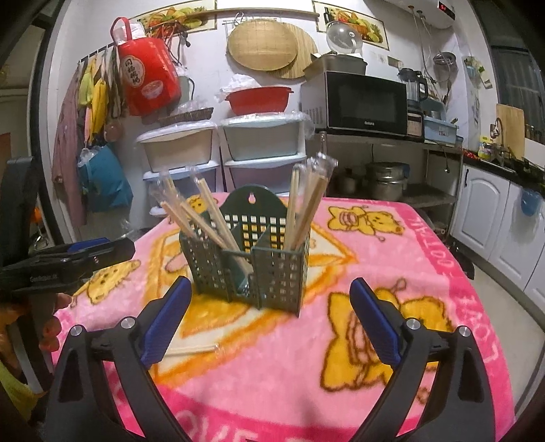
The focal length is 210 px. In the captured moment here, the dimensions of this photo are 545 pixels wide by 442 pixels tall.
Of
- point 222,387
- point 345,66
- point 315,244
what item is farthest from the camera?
point 345,66

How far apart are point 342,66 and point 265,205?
2.658 feet

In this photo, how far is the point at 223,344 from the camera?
0.232 meters

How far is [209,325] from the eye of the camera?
10.25 inches

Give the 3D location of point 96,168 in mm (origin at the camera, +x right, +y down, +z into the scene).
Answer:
(-827, -264, 709)

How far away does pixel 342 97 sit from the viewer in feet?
2.315

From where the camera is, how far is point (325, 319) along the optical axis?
260 mm

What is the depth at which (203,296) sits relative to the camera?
12.34 inches

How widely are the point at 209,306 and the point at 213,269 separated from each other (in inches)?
2.52

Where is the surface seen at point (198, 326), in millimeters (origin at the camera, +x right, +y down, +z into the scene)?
(-102, 146, 257)

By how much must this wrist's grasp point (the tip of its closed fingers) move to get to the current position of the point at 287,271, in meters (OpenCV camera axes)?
(0.020, 0.021, 0.118)

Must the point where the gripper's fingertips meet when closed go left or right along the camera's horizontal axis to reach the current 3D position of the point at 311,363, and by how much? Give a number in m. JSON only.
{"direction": "right", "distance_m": 0.046}

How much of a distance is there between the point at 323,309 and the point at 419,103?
119.9 centimetres

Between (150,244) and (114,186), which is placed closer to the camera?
(150,244)

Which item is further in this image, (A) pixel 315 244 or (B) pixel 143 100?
(B) pixel 143 100

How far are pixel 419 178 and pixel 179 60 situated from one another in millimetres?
1878

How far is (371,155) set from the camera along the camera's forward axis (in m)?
1.221

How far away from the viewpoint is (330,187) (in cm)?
114.6

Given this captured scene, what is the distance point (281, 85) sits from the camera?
37.67 inches

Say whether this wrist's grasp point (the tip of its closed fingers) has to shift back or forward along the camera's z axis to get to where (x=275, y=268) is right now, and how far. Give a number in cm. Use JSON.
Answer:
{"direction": "forward", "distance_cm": 12.1}

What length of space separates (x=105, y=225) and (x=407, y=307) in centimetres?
144.2

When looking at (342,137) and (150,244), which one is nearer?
(150,244)

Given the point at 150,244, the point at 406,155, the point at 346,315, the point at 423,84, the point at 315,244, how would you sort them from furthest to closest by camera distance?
the point at 406,155
the point at 423,84
the point at 150,244
the point at 315,244
the point at 346,315

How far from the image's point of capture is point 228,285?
0.292m

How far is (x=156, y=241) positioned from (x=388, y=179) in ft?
3.333

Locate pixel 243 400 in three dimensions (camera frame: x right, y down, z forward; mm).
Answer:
(-29, 187, 161)

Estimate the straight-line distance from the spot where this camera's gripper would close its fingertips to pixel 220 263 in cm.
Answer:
16.0
